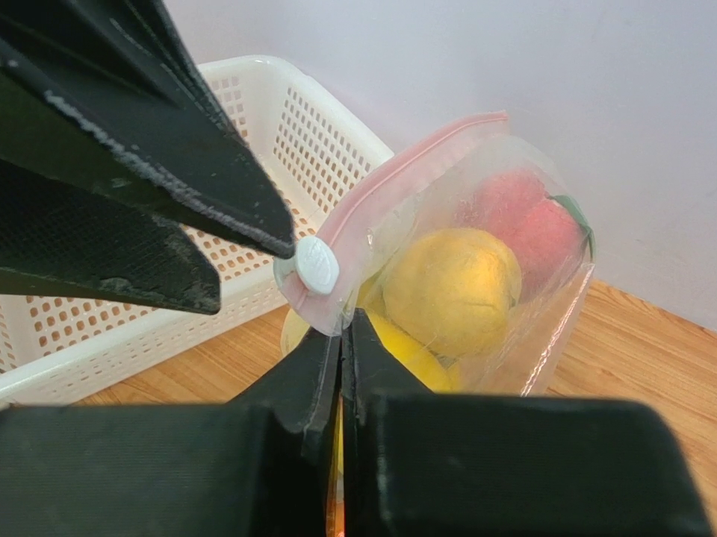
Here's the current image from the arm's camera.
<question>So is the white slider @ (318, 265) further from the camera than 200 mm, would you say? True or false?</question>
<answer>False.</answer>
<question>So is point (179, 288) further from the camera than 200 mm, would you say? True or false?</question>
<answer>False.</answer>
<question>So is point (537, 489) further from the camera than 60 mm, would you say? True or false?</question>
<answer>False.</answer>
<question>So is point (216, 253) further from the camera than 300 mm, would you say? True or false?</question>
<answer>True.</answer>
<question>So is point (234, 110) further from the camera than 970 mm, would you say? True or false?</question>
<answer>False.</answer>
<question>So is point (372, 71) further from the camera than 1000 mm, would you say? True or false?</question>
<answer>False.</answer>
